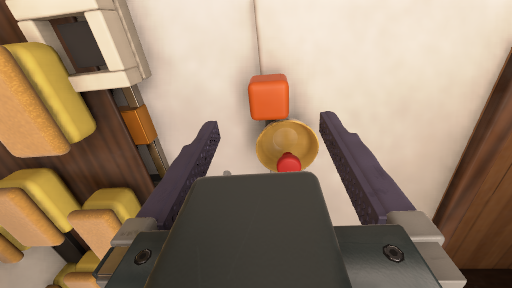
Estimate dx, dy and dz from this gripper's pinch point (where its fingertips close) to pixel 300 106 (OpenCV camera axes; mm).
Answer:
(55, -40, 135)

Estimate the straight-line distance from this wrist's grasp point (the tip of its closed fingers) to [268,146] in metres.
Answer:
0.16

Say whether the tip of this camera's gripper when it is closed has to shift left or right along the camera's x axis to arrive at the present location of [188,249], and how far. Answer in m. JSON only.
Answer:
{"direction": "left", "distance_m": 0.021}

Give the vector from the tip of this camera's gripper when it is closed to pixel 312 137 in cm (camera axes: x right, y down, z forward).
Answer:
(7.2, 0.5, 13.0)

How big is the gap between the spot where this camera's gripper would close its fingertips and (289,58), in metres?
0.15

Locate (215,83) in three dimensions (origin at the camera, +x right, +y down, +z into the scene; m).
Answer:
(-0.060, -0.090, 0.308)

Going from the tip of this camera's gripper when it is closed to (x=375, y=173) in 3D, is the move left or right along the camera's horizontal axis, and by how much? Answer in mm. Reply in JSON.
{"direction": "right", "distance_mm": 44}

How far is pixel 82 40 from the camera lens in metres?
0.25

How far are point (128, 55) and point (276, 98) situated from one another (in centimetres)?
19.1

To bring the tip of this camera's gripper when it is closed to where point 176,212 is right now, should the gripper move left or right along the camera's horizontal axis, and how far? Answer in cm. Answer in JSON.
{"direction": "left", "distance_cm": 4.6}

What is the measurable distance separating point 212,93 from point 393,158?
30.9cm

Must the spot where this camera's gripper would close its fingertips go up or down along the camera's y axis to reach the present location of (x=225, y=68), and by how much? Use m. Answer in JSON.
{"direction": "up", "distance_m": 0.093}

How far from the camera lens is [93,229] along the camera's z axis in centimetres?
31.4

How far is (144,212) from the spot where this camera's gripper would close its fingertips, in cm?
10.8

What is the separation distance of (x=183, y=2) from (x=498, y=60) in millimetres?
400

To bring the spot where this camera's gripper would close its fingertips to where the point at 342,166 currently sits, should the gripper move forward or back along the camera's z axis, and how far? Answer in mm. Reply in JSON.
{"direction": "back", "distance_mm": 57}

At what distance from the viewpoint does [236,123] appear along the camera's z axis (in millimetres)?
340

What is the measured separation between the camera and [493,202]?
1540 mm

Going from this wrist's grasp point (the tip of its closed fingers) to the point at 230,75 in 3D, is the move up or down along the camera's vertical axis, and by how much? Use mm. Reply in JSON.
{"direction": "up", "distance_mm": 85}

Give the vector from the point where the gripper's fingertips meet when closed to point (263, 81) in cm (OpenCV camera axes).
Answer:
(-0.1, -5.9, 7.8)
